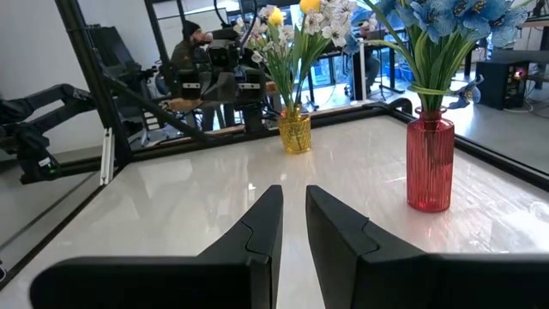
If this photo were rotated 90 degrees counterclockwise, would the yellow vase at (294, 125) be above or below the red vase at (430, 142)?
below
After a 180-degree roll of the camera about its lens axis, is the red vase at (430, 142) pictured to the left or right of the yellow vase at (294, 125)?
left
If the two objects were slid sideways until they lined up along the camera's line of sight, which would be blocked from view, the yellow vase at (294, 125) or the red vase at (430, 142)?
the yellow vase
